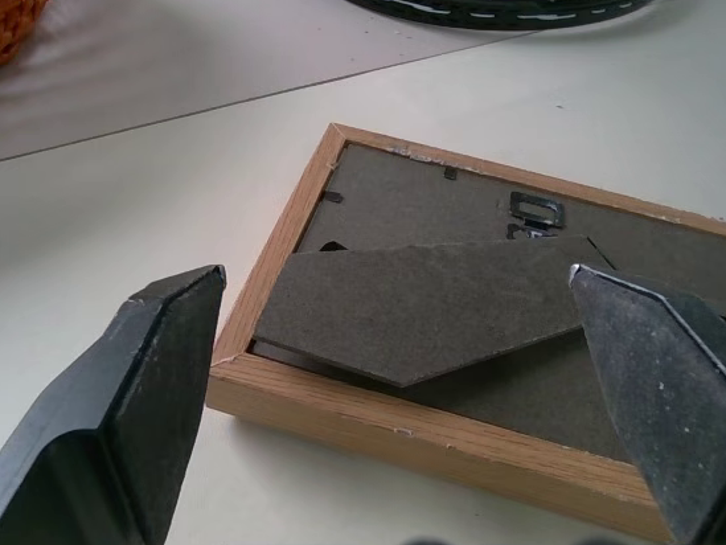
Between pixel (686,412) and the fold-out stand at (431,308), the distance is 7.5 centimetres.
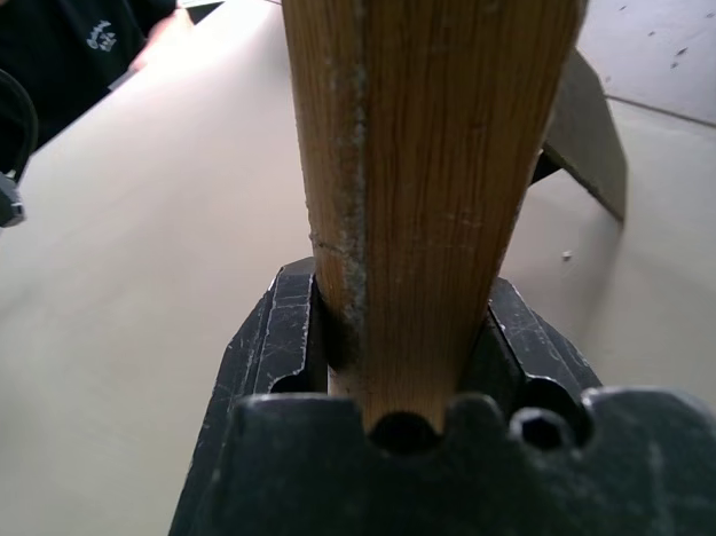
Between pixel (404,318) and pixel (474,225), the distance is 1.9 centimetres.
